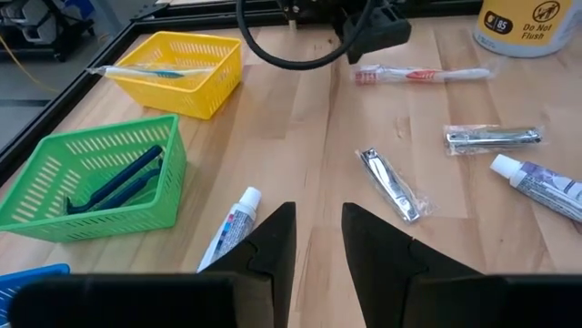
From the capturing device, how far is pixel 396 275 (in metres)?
0.062

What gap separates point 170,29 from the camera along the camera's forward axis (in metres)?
0.551

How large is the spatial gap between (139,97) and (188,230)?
21.4 centimetres

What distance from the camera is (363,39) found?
259 millimetres

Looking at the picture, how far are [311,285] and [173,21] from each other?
53.0 cm

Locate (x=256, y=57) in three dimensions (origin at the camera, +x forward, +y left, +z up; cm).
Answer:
(45.5, 5.7, 16.9)

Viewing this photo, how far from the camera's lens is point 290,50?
45.5cm

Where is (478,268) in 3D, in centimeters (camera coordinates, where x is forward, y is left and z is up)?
(22.5, -14.3, -7.8)

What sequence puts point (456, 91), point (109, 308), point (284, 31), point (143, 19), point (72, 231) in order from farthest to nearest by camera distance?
1. point (143, 19)
2. point (284, 31)
3. point (456, 91)
4. point (72, 231)
5. point (109, 308)

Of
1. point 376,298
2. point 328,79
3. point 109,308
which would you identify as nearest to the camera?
point 109,308

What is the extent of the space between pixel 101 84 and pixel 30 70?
9.213 feet

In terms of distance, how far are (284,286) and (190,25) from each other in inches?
22.72

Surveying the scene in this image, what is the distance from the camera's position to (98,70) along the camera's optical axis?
0.354 metres

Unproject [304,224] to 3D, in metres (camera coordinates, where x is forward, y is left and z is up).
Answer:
(0.269, -0.010, -0.052)

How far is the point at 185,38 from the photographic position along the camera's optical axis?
409 mm

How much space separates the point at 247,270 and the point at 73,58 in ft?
10.442

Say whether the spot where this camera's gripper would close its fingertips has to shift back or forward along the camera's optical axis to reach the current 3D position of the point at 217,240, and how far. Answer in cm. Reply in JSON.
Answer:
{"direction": "forward", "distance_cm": 14.5}

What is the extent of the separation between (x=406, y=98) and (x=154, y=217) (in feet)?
0.993

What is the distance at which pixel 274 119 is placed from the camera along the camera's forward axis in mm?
362

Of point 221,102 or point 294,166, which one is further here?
point 221,102

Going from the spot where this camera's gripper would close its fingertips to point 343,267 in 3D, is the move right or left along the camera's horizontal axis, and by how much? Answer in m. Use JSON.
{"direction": "right", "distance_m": 0.031}

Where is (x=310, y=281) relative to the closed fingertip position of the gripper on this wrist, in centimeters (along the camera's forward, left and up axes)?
(12.8, -0.4, -7.3)

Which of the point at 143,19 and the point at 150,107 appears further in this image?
the point at 143,19

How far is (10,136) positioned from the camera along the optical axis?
6.229 feet

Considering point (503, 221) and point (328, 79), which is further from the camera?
point (328, 79)

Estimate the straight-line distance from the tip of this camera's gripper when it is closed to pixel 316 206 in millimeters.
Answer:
170

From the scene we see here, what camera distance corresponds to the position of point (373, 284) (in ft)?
0.249
